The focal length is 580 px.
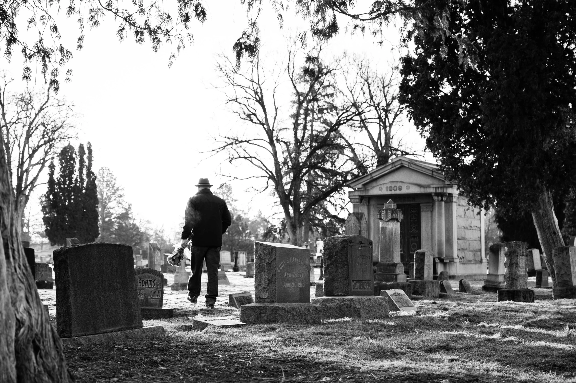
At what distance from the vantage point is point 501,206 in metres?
16.0

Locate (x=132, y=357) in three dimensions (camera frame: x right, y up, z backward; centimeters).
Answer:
(-124, -132, -466)

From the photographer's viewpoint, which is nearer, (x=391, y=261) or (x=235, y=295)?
(x=235, y=295)

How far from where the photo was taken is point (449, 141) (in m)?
16.0

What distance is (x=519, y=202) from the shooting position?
1510 centimetres

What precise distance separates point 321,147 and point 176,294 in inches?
581

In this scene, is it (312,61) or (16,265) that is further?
(312,61)

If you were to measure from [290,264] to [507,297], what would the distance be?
21.0ft

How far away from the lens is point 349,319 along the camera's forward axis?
8141 mm

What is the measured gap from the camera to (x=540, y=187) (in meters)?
14.3

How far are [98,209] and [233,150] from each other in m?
34.8

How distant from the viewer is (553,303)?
11.8 metres

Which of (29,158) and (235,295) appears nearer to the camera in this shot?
(235,295)

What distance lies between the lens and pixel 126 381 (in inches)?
150

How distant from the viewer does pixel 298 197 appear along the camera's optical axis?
91.8 feet

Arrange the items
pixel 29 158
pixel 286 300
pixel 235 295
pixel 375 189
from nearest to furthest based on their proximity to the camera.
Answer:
1. pixel 286 300
2. pixel 235 295
3. pixel 375 189
4. pixel 29 158

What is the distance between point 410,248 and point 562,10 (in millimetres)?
12329

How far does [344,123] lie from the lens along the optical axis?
27766 mm

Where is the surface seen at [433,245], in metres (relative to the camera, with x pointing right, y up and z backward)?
(5.87, -2.19, -23.62)

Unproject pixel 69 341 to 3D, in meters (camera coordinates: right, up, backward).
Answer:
(-2.01, -1.38, -5.39)

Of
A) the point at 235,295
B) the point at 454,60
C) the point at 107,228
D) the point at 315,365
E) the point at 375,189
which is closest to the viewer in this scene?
the point at 315,365

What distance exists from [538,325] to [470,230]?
1788cm

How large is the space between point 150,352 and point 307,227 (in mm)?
26100
